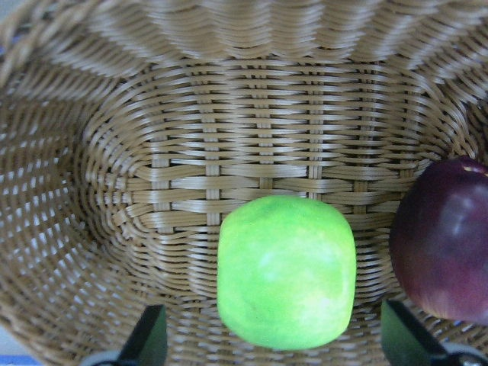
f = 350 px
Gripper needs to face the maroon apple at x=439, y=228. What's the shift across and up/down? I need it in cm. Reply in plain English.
The gripper is lined up with the maroon apple at x=439, y=228 once it moves 8.8 centimetres to the right and 3.3 centimetres up.
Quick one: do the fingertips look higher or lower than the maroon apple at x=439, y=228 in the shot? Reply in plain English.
In the shot, the fingertips appear lower than the maroon apple at x=439, y=228.
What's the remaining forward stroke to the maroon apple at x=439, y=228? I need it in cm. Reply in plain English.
For the fingertips to be even with the maroon apple at x=439, y=228, the arm must advance 2.6 centimetres.
